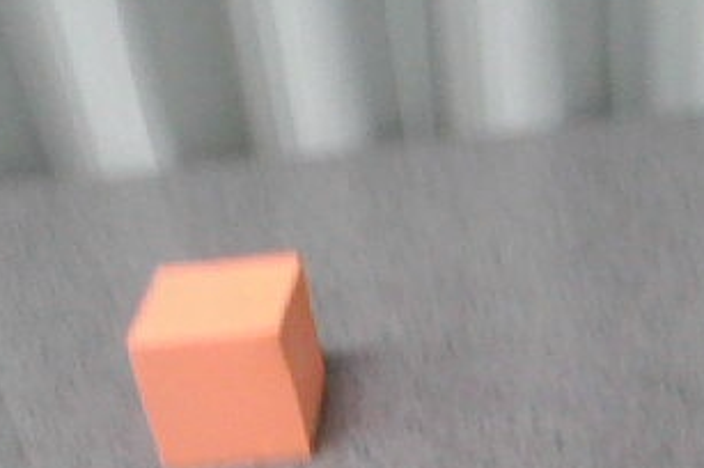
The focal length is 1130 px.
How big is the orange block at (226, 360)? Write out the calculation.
True size: about 8.5 cm
Edge pixels: (215, 260), (238, 463)
Apparent size = sqrt((238 - 215)^2 + (463 - 260)^2) = 204 px
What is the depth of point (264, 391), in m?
0.43
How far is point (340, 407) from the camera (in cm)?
47.8
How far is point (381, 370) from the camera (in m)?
0.50
